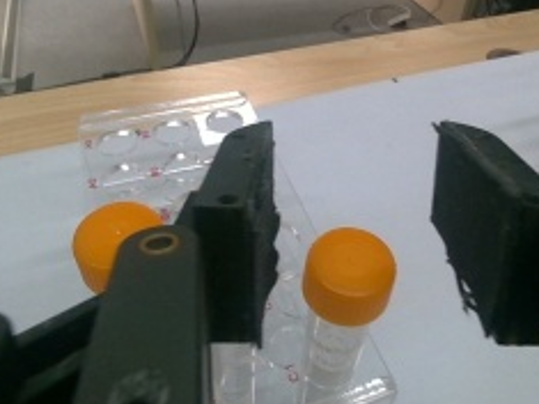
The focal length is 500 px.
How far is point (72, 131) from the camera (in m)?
0.36
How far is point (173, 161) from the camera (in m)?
0.21
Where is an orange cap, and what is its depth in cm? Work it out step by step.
Location: (349, 265)
Edge pixels: (337, 322), (360, 230)
Span in pixels = sqrt((360 - 337)**2 + (322 - 230)**2) = 95 px
Actual span ~ 2.1 cm
Distance = focal length * actual span / span in pixels = 500 * 2.1 / 95 = 11.1 cm
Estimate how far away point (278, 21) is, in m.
1.94
